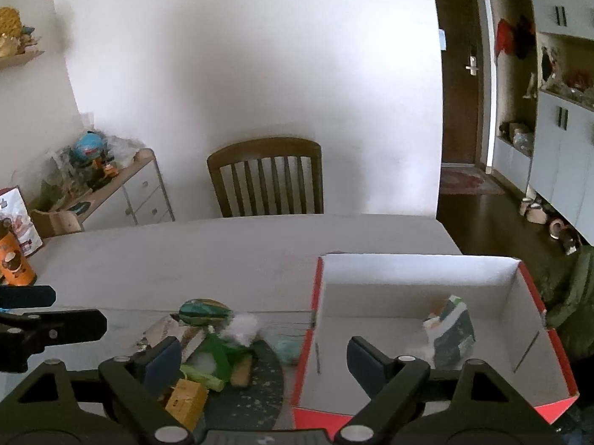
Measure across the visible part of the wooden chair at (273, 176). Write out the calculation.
Physical size ≈ 44.0 cm
Opposite edges: (210, 179), (322, 174)
Apparent size = sqrt((322 - 210)^2 + (179 - 174)^2) = 112 px
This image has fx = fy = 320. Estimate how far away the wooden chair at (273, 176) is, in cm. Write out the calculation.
Depth = focal length * physical size / apparent size = 320 * 44.0 / 112 = 125.7 cm
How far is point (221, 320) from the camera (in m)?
0.441
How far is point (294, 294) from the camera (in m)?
0.497
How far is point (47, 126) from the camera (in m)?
1.014
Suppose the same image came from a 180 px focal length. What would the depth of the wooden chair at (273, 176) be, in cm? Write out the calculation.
Depth = focal length * physical size / apparent size = 180 * 44.0 / 112 = 70.7 cm
